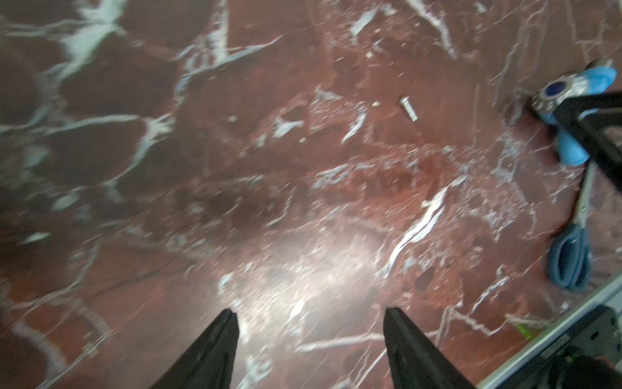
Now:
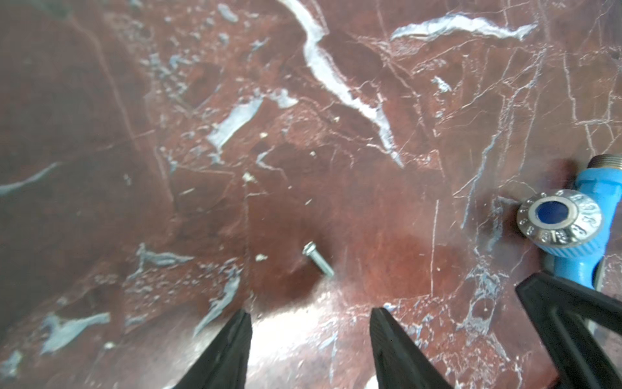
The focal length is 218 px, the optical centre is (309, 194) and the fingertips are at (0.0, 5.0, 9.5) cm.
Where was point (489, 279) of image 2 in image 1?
[512, 144]
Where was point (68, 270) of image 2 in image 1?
[285, 94]
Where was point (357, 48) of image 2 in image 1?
out of view
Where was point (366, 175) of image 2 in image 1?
[434, 61]
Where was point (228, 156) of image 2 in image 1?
[359, 41]
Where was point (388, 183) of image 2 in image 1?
[447, 69]
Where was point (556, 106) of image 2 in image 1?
[560, 28]
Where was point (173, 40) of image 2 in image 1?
out of view
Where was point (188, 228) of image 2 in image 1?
[339, 80]
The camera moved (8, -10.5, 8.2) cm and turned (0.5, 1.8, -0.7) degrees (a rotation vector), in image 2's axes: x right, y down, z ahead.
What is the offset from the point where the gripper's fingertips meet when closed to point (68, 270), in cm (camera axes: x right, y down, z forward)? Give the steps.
In image 1: (285, 94)
Lens distortion: small
With the camera's turn undone = (285, 94) rotated by (-0.5, -1.8, 0.7) degrees = (279, 96)
Parallax in x = 279 - 68 = 211 px
Pixels from centre = 279 - 309 = -30 px
Depth = (focal length * move right - pixels from centre * move ahead) / parallax = (218 * 8 - (-30) * 8.2) / 211 = (1744 - (-246)) / 211 = 1990 / 211 = 9.4 cm
Right of the camera ~ -10.5 cm
Down from the camera ~ 3.1 cm
From the fingertips = (right, down, depth) - fingertips = (-10.5, 3.1, 9.4) - (0.0, 5.0, 9.5) = (-10.5, -1.9, -0.1) cm
Between the fingers? no
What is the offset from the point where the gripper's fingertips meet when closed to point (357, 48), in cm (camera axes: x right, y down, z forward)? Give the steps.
In image 1: out of view, so can't triangulate
Depth by eye ~ 12.7 cm
Right of the camera ~ 2.8 cm
Down from the camera ~ -8.0 cm
From the fingertips = (right, down, depth) - fingertips = (2.8, -8.0, 12.7) - (0.0, 5.0, 9.5) = (2.8, -13.0, 3.2) cm
Between the fingers? no
